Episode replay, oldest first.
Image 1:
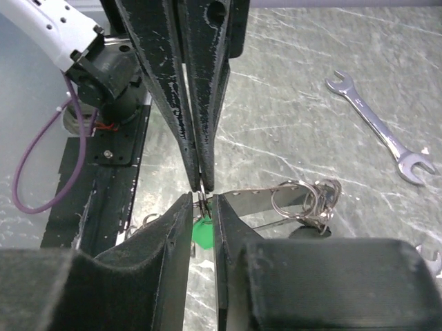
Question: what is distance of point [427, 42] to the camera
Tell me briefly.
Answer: Depth: 54.8 centimetres.

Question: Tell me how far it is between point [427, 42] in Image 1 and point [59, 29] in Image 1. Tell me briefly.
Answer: I'd say 60.6 centimetres.

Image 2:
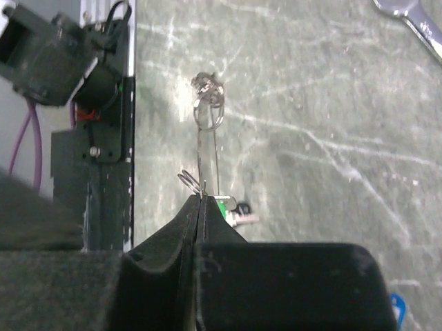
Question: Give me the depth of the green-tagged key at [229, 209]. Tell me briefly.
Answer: Around 35.3 centimetres.

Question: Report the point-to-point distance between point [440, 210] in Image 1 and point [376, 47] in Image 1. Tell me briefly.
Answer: 30.8 centimetres

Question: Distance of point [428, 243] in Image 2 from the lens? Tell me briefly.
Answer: I'd estimate 30.4 centimetres.

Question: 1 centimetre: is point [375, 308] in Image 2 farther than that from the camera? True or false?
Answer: true

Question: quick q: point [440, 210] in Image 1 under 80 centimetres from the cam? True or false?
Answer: true

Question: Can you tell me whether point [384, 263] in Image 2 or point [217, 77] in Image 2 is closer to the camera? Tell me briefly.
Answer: Point [384, 263] in Image 2, I think.

